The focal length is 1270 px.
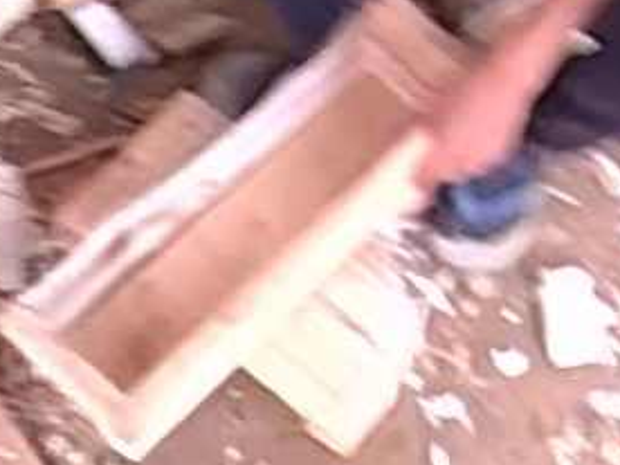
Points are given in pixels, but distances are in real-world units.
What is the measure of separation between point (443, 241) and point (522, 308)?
0.404 ft

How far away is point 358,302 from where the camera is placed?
4.695 feet

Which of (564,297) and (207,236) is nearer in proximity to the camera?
(207,236)

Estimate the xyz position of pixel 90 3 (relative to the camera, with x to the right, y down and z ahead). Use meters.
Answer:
(-0.289, -0.303, 1.658)

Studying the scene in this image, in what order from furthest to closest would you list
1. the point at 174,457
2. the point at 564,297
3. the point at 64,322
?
the point at 564,297 > the point at 174,457 > the point at 64,322

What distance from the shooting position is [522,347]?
1.536 m

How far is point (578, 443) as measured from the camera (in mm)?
1501

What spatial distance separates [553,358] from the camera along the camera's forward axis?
5.049 ft

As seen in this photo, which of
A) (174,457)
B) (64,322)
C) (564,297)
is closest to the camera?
(64,322)

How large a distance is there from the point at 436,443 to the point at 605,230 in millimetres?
352

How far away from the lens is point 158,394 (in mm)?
1193

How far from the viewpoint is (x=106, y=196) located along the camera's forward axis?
4.583ft

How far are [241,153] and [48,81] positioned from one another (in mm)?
363

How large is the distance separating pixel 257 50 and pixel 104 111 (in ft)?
0.701

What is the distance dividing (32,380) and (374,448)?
0.391 m

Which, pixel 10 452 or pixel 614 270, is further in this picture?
pixel 614 270

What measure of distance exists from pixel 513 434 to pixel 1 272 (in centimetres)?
62.0

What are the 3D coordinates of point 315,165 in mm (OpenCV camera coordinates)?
(6, -73, 1374)

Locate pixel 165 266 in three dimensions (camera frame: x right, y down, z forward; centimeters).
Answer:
(-15.2, 3.5, 132.6)

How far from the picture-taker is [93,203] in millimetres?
1415

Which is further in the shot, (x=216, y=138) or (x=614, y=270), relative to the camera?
(x=614, y=270)

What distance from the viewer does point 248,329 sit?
49.44 inches

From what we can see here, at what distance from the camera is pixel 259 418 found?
1439 mm
